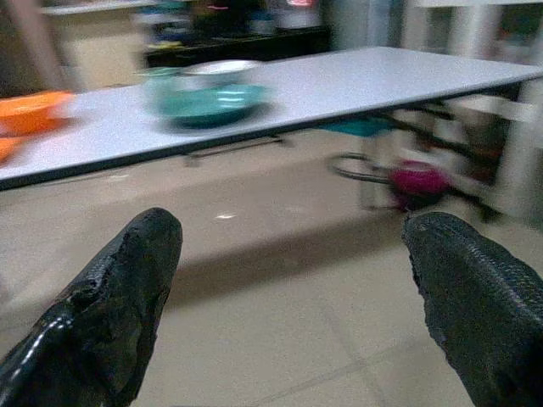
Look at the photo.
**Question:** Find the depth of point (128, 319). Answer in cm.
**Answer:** about 7 centimeters

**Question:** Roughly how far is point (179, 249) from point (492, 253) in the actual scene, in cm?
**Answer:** about 8 centimeters

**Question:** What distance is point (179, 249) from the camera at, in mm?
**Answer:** about 101 millimeters

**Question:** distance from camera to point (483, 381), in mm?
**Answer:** about 68 millimeters

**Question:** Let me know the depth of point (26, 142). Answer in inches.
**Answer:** about 24 inches

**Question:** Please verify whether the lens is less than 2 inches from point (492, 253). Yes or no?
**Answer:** no

